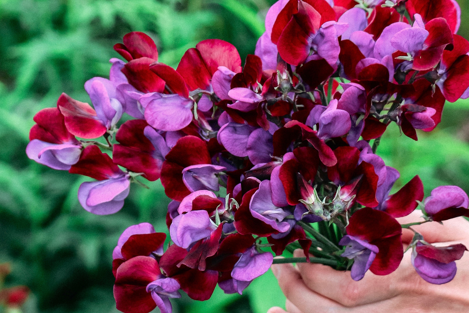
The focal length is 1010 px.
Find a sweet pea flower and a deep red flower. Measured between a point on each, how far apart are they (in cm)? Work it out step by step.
Sweet pea flower: at (52, 141), depth ≈ 52.8 cm
Deep red flower: at (295, 31), depth ≈ 48.9 cm
Offset across the image ≈ 13.6 cm
Depth offset = 52.8 - 48.9 = 3.9 cm
Straight-line distance = sqrt(offset across the image^2 + depth offset^2) = sqrt(13.6^2 + 3.9^2) = 14.1 cm
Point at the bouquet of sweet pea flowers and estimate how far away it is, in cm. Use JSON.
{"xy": [273, 144], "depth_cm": 49.1}
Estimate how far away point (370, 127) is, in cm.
50.2
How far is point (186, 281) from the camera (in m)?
0.498
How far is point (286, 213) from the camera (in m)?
0.485
